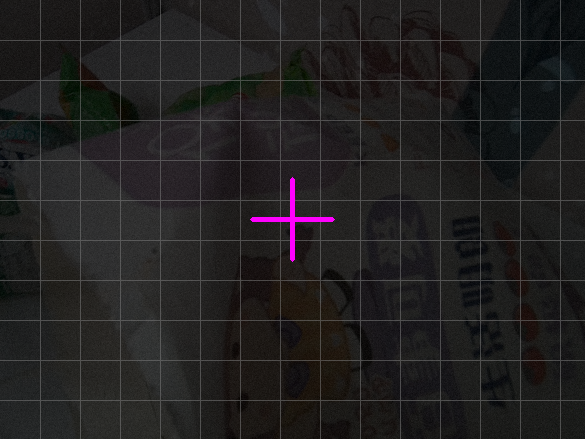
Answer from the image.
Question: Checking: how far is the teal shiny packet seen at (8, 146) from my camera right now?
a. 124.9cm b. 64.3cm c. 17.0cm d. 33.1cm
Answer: d.

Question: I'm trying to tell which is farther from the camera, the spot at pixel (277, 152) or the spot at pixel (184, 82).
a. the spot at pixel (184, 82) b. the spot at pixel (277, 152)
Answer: a.

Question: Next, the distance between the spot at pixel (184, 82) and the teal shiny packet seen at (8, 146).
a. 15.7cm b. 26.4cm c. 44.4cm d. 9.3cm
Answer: b.

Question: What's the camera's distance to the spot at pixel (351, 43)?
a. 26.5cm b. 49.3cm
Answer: b.

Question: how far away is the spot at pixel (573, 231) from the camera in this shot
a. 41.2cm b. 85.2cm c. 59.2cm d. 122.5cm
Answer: a.

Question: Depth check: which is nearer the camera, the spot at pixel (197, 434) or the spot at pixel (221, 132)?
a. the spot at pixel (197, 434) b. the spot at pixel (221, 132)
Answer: a.

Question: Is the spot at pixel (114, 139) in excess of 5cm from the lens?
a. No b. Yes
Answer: b.

